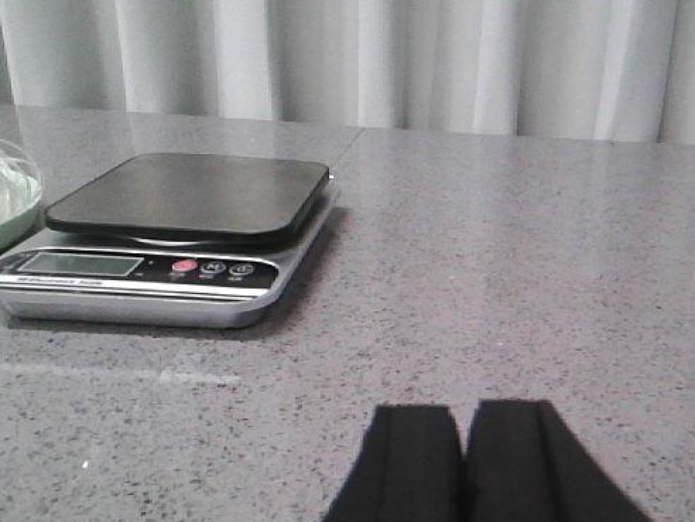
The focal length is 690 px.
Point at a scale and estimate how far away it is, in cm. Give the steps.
Position in the image: (170, 232)
Edges: (38, 232), (308, 246)
Apparent size = sqrt((308 - 38)^2 + (246 - 232)^2) = 270 px
Real size ≈ 14.9 cm
Depth = focal length * real size / apparent size = 690 * 14.9 / 270 = 38.1 cm
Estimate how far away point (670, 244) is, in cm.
48.4
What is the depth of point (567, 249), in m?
0.466
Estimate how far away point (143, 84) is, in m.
0.784
